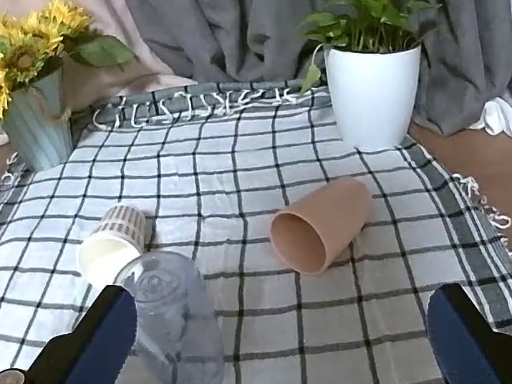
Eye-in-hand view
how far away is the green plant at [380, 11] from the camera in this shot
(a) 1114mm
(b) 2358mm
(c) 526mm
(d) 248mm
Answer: (c) 526mm
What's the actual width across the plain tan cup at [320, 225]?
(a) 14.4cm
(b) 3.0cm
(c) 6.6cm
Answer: (c) 6.6cm
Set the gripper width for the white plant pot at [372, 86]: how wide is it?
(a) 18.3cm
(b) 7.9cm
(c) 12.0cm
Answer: (c) 12.0cm
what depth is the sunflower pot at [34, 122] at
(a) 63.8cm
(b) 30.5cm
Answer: (a) 63.8cm
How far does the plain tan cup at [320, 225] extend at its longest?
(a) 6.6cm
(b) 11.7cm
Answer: (b) 11.7cm
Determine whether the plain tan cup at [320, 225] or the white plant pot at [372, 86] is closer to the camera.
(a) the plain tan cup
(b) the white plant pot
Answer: (a) the plain tan cup
